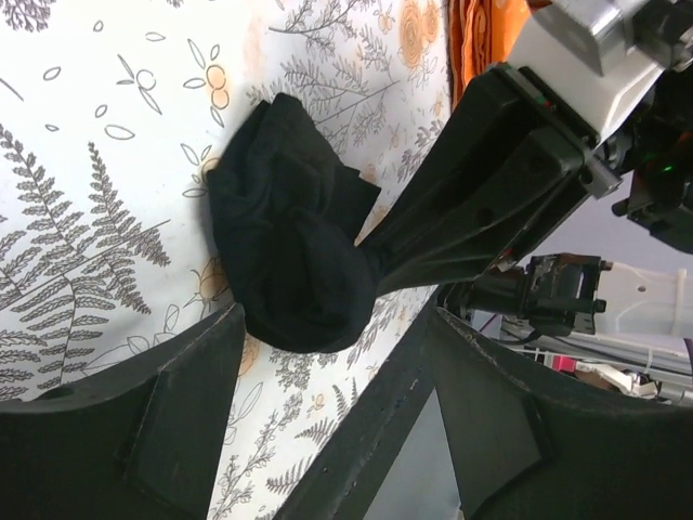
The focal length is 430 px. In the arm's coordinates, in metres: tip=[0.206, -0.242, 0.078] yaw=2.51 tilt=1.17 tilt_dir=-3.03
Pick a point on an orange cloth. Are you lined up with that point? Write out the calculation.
Orange cloth: at (484, 26)
Going straight down, the gripper lands at: (232, 295)
Offset right in the picture ≈ 0.283 m
Offset up in the picture ≈ 0.175 m
Picture right, in the arm's axes = (cos(yaw), sin(yaw)) = (cos(2.51), sin(2.51)) = (-0.807, 0.590)
Picture up, in the arm's axes = (-sin(yaw), cos(yaw)) = (-0.590, -0.807)
Move = offset right × picture right + offset up × picture up = 0.283 × (-0.807, 0.590) + 0.175 × (-0.590, -0.807) = (-0.332, 0.026) m
Goal = tip + move = (0.206, -0.242) + (-0.332, 0.026) = (-0.126, -0.216) m
Distance to move = √((-0.332)² + 0.026²) = 0.333 m
Lined up (within 0.02 m)? 0.333 ≥ 0.02, so no
